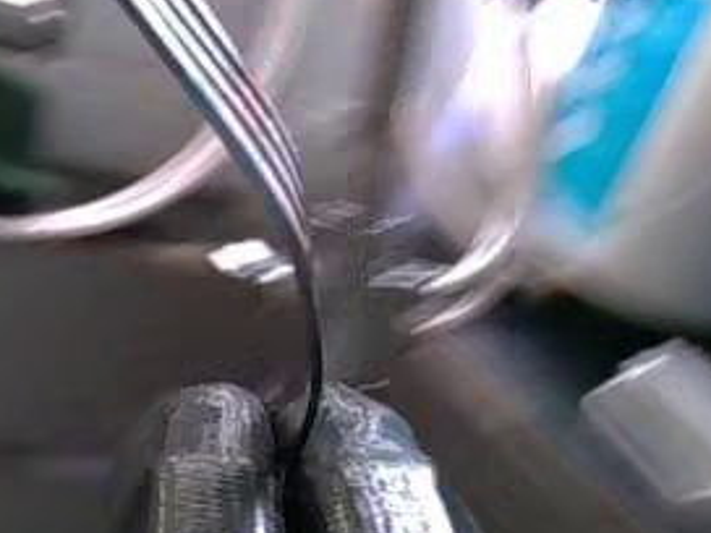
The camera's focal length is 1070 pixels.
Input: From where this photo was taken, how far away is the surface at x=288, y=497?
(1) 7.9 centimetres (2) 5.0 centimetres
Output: 1
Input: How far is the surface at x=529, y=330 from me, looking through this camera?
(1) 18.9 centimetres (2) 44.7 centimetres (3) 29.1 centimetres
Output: 2
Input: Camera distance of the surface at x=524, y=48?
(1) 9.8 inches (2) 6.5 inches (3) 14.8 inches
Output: 3
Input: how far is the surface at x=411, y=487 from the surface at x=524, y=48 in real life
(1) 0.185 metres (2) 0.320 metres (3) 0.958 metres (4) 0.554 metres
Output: 2
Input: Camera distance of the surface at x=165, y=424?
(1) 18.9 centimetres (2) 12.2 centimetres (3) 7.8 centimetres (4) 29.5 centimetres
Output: 3
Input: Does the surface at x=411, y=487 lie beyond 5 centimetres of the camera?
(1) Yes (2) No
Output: 1
